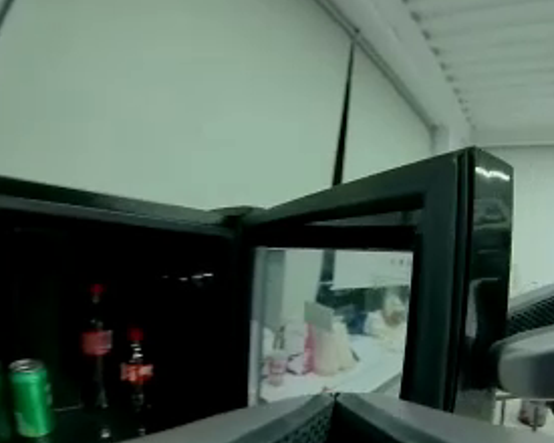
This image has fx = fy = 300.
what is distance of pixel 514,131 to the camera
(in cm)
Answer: 317.4
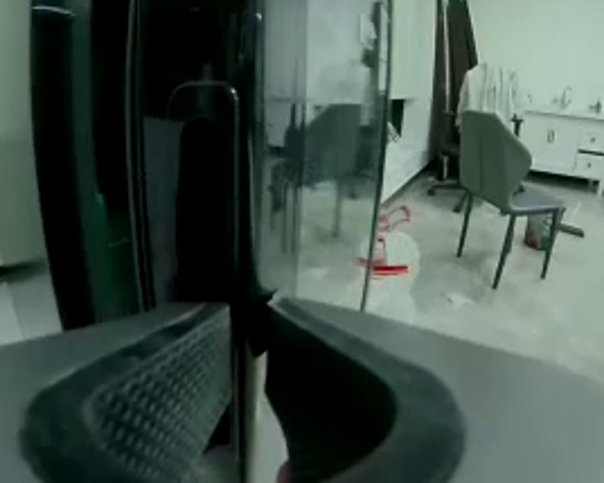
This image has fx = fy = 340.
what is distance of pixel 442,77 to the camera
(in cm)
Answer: 294.7
